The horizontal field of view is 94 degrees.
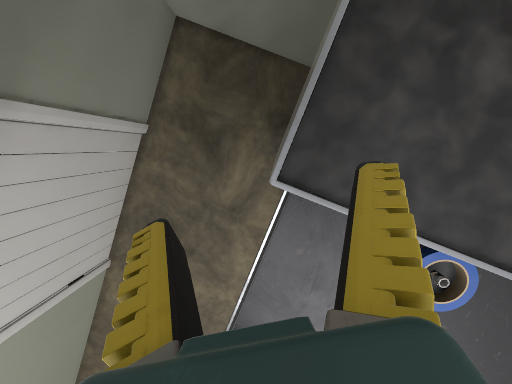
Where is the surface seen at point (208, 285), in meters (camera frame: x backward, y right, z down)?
(-1.434, -0.284, 0.559)

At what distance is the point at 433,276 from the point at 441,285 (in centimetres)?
1.7

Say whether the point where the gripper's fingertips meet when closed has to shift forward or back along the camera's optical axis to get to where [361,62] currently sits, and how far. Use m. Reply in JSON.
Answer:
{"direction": "forward", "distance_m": 0.145}

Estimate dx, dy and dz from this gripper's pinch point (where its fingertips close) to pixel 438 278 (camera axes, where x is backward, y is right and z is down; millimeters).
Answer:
(-269, 307, 135)

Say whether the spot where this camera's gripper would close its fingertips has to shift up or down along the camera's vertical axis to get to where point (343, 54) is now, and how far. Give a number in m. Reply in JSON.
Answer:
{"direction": "up", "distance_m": 0.175}

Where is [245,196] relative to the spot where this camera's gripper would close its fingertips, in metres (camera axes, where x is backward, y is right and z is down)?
(-1.174, -0.061, 0.013)

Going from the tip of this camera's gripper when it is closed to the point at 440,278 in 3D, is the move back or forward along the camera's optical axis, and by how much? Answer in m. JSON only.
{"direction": "forward", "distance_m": 0.267}

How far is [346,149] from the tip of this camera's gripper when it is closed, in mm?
209

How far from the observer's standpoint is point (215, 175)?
4.291ft

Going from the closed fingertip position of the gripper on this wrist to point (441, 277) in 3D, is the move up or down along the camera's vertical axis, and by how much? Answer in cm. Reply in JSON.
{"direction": "down", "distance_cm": 13.3}

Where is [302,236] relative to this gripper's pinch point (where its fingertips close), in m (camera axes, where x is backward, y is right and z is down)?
(-0.302, 0.082, 0.070)

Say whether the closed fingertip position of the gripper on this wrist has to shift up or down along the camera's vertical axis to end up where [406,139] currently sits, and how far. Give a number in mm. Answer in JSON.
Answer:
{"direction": "up", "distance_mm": 77}

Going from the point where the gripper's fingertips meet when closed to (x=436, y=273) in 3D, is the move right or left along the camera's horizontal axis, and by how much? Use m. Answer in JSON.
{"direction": "right", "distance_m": 0.312}

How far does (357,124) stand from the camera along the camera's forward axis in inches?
11.71

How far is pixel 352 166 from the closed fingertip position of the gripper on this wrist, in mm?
211

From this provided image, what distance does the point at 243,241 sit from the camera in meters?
1.363

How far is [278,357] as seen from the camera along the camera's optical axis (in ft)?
0.142

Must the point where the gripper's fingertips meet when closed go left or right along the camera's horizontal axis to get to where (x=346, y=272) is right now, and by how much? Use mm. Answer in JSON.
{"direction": "right", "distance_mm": 23}
